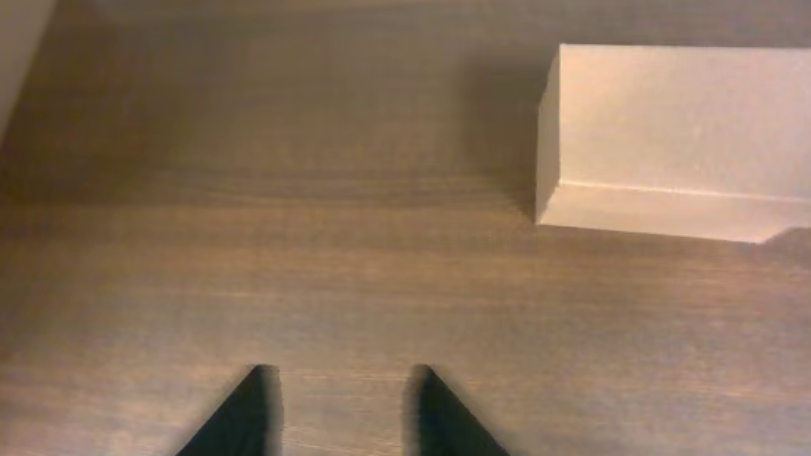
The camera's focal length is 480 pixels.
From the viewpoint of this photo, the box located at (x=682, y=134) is 36.6 cm away.
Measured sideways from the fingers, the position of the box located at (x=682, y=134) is 25.5 cm to the right.
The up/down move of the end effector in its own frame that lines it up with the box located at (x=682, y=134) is 3.1 cm down.
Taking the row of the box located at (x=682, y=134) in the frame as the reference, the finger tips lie below it.
